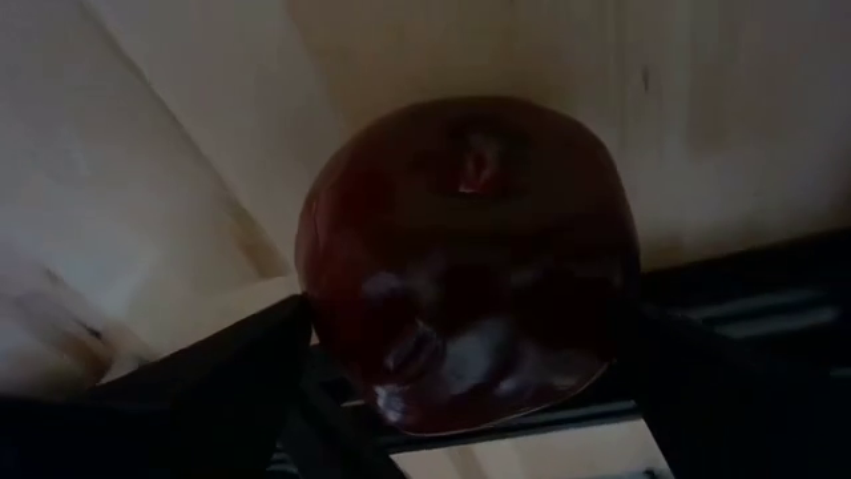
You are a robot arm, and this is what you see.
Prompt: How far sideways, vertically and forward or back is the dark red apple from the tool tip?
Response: left by 2 millimetres, up by 26 millimetres, back by 14 millimetres

